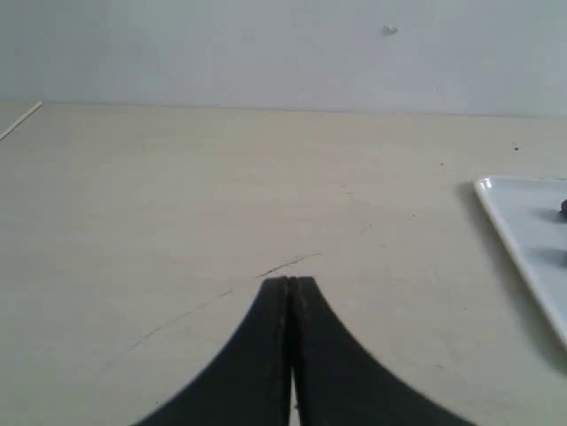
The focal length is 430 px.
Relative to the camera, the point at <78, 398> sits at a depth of 283 millimeters.
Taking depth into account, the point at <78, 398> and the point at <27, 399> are 33 millimeters apart.
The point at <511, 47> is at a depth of 630 millimeters.
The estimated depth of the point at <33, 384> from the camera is 291 millimeters.
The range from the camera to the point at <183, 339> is 323 millimeters.
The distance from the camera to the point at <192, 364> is 307 millimeters.
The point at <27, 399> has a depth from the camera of 282 millimeters.
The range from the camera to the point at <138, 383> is 293 millimeters.
